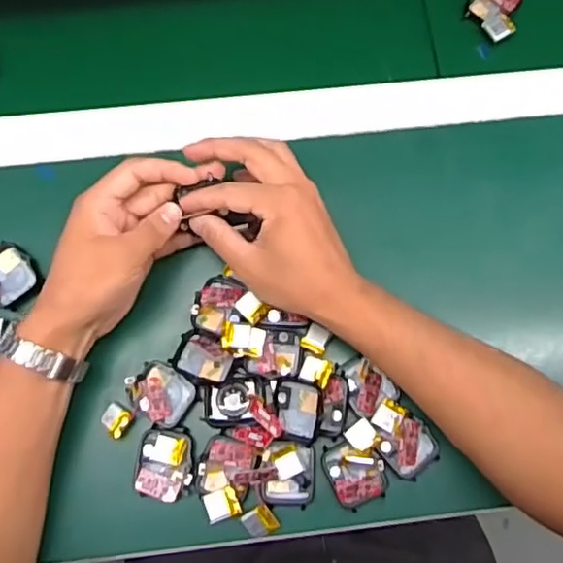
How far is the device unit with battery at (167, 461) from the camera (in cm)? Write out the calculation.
Opposite edges: (164, 429), (164, 502)
Physical span ~ 5.1 cm
Span in the image = 502 - 429 = 73 px
Focal length ~ 620 px
Depth = focal length * physical span / span in the image = 620 * 5.1 / 73 = 43.3 cm
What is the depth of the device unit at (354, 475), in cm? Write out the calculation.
Opposite edges: (340, 440), (369, 502)
Physical span ~ 4.8 cm
Span in the image = sqrt((369 - 340)**2 + (502 - 440)**2) = 68 px
Depth = focal length * physical span / span in the image = 620 * 4.8 / 68 = 43.8 cm
